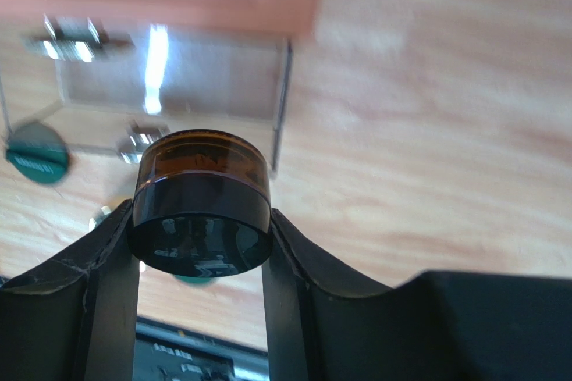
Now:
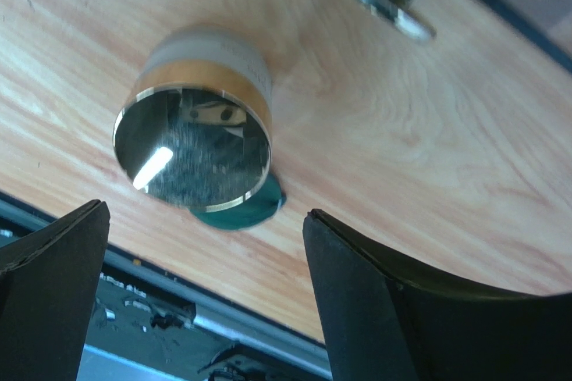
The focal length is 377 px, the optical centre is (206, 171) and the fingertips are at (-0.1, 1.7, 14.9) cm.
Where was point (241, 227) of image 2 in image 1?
[209, 280]
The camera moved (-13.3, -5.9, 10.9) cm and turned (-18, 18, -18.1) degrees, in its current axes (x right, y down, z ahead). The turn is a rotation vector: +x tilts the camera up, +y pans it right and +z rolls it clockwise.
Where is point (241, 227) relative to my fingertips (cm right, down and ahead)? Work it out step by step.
In image 1: (209, 280)
Lens distortion: small
With the camera's turn undone = (209, 280) rotated by (18, -18, 18.1) degrees = (74, 139)
Parallax in x = 74 - 241 = -167 px
Pixels from centre = 74 - 206 = -132 px
Depth = (focal length * move right - pixels from centre * move ahead) / parallax = (377 * (-13.3) - (-132) * 10.9) / (-167) = (-5014.1 - (-1438.8)) / (-167) = -3575.3 / (-167) = 21.4 cm
Right of the camera = (x - centre x) * depth / focal length = (241 - 206) * 21.4 / 377 = 2.0 cm
Down from the camera = (y - centre y) * depth / focal length = (227 - 171) * 21.4 / 377 = 3.2 cm
From the fingertips = (right, down, depth) - fingertips = (2.0, 3.2, 21.4) - (-0.1, 1.7, 14.9) = (2.1, 1.5, 6.5) cm
Between the fingers? no
